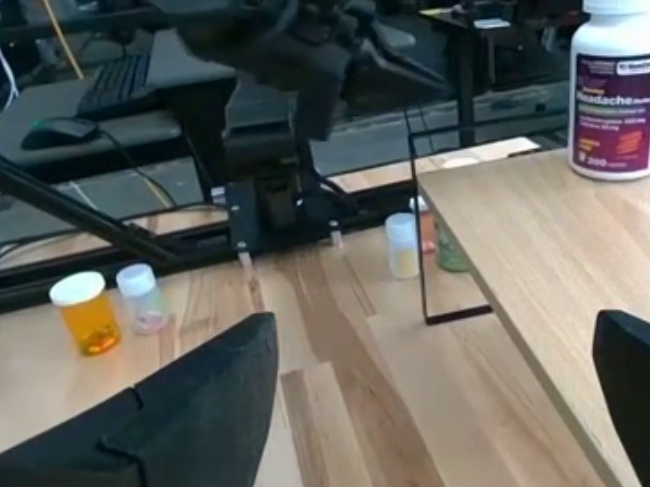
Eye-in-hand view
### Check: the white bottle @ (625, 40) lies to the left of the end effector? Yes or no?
no

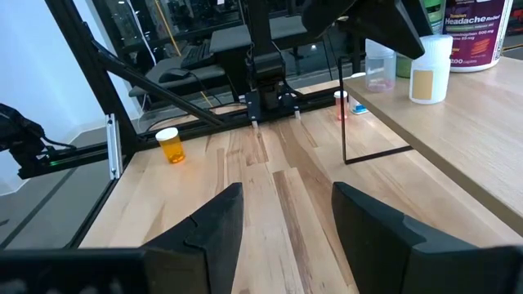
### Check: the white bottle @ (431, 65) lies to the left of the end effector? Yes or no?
no

